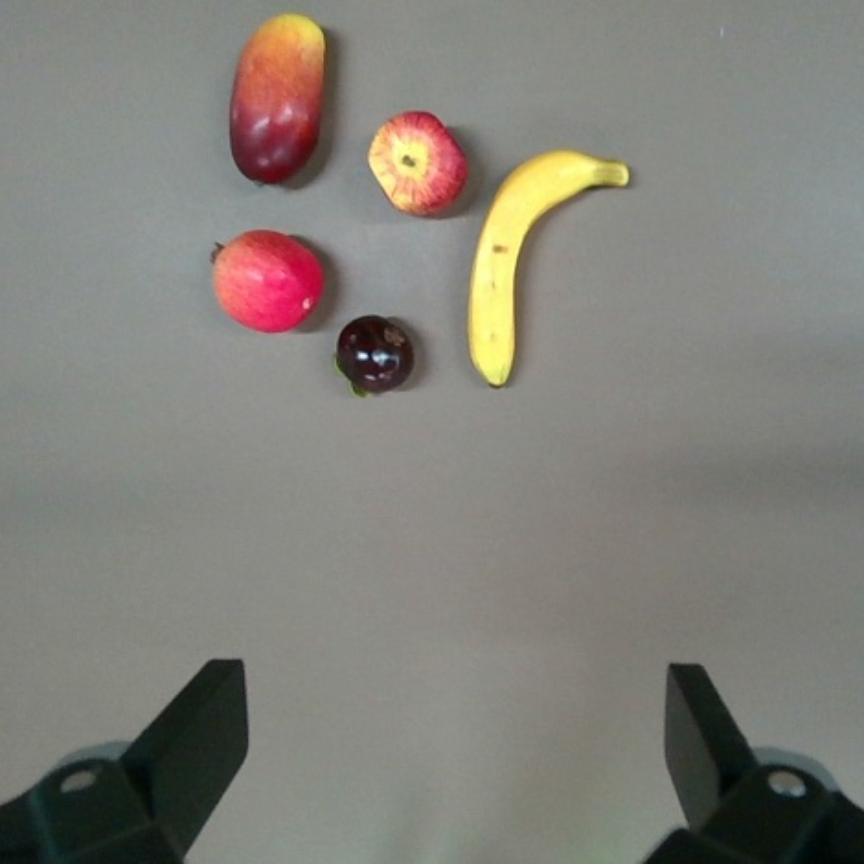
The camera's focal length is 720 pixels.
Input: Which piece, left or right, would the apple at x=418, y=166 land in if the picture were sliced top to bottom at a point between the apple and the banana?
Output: left
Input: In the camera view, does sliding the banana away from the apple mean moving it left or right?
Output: right
